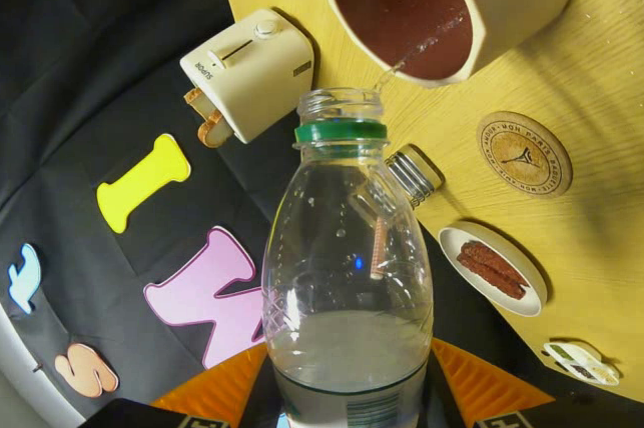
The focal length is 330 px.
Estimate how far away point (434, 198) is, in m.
0.523
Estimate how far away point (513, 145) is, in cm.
27.9
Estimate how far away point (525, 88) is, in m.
0.220
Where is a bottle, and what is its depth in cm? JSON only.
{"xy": [345, 260], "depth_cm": 9.5}
